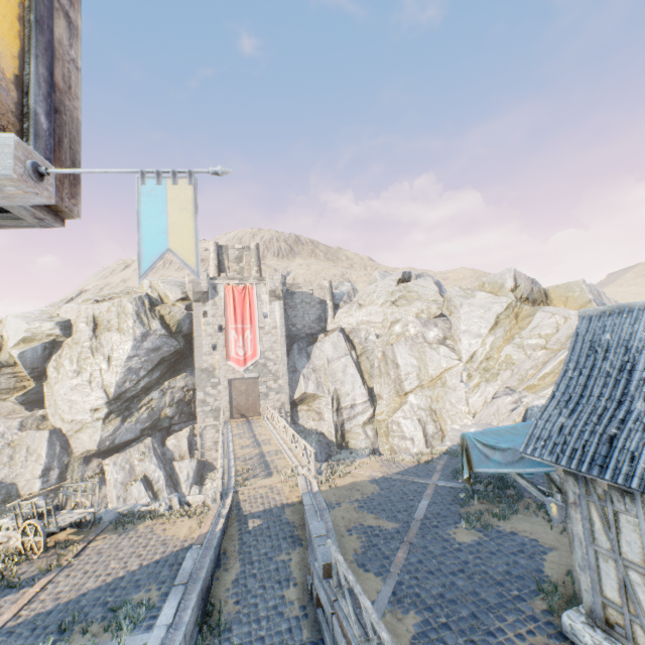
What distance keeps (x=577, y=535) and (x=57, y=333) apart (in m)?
39.4

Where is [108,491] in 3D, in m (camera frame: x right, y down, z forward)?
(-17.82, 14.04, 26.83)

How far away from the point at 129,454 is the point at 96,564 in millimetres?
21760

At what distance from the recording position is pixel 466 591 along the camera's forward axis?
7684mm

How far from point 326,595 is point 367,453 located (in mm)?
22480

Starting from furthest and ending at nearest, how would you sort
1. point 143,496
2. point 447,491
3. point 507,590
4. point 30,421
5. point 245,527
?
point 30,421
point 143,496
point 447,491
point 245,527
point 507,590

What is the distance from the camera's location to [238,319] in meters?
32.9

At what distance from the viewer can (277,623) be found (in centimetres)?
852

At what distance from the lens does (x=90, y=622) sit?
24.5 feet

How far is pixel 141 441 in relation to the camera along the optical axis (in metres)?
29.5

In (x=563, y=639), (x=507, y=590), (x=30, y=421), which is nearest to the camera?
(x=563, y=639)

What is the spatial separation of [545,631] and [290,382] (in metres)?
29.9

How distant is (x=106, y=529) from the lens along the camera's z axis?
11961 millimetres

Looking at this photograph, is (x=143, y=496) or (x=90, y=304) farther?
(x=90, y=304)

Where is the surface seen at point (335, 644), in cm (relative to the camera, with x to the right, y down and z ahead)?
(30, 754, 755)

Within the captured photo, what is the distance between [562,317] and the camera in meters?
25.7

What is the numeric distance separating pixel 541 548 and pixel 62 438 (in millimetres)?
34878

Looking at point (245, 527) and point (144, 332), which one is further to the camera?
point (144, 332)

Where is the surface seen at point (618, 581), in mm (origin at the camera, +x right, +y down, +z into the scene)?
(5256, 4593, 5730)

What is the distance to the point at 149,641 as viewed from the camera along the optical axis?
6.76 meters

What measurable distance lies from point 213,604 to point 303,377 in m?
25.9

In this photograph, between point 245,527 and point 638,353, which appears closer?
point 638,353

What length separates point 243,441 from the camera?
22812mm
